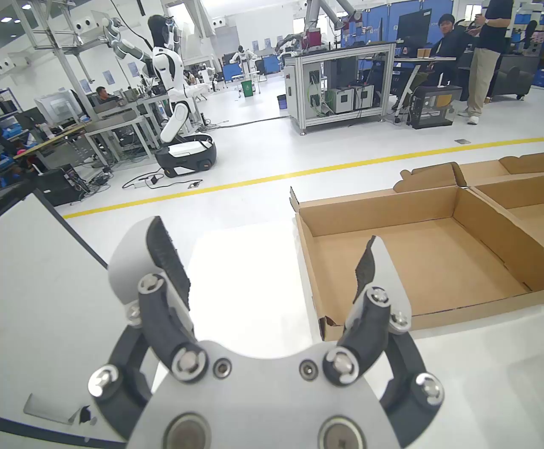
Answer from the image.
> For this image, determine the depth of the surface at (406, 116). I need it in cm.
About 267.2 centimeters.
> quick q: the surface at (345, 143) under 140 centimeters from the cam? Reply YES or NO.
NO
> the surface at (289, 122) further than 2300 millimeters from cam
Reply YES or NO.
YES
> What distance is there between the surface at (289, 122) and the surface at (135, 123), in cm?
240.9 centimeters
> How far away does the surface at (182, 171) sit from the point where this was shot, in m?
The surface at (182, 171) sits about 2.539 meters away.
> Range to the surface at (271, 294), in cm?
It's roughly 34.6 centimeters from the lens.
